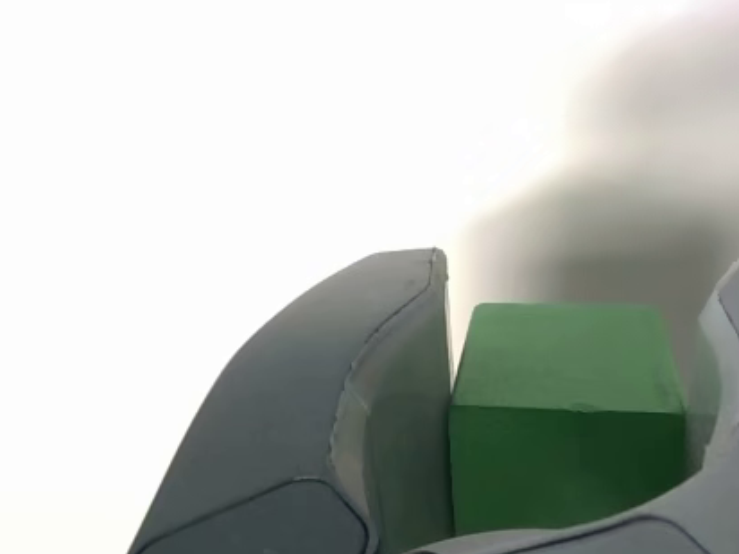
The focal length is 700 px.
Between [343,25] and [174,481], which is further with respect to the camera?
[343,25]

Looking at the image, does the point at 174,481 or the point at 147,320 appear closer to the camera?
the point at 174,481

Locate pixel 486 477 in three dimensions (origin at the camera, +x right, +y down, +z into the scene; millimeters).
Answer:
(20, 34, 114)

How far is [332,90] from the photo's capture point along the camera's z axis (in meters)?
0.214

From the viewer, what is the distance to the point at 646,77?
19.3 centimetres

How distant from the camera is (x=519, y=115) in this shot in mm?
205

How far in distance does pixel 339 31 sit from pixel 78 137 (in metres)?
0.094

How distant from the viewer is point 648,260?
21.1 cm

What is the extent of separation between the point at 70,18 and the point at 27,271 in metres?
0.090

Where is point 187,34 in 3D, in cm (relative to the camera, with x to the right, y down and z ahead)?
(-5.3, -7.1, 21.8)

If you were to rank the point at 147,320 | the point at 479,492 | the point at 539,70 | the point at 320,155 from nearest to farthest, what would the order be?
1. the point at 479,492
2. the point at 539,70
3. the point at 320,155
4. the point at 147,320

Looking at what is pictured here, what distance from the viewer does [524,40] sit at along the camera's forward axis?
0.197 metres

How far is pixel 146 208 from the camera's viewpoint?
0.242 metres

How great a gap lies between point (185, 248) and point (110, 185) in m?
0.031

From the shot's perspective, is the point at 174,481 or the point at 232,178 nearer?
the point at 174,481

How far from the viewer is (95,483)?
0.294 meters

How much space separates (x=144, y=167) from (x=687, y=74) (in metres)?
0.169

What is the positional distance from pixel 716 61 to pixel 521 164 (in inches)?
2.38

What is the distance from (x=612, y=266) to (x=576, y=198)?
2.5cm

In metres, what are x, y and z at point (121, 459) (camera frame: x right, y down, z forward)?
(-0.099, 0.073, 0.287)

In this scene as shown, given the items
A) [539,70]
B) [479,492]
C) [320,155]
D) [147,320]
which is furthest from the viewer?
[147,320]

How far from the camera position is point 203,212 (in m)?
0.238

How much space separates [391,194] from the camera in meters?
0.222
